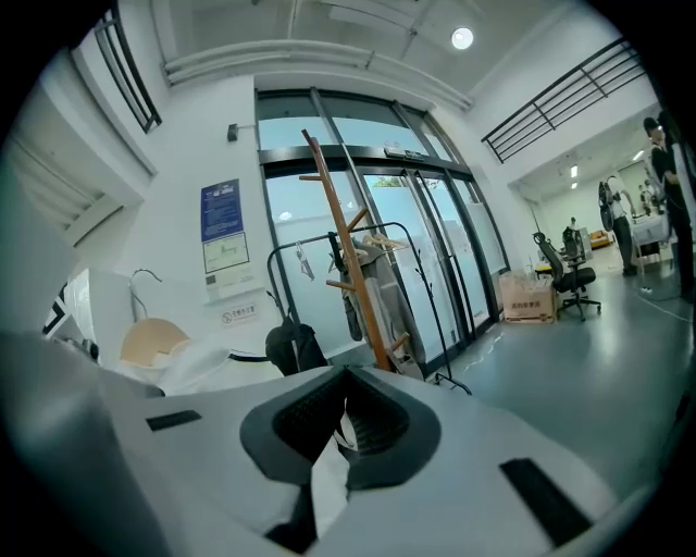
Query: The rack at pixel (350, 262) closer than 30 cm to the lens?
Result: no
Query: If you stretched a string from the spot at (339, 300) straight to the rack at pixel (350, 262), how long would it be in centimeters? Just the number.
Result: 94.4
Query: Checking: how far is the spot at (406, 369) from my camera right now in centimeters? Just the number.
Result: 44.9
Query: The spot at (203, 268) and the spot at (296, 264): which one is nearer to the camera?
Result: spot at (203, 268)
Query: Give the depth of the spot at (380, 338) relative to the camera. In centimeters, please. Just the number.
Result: 46.7
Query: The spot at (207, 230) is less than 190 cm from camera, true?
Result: yes
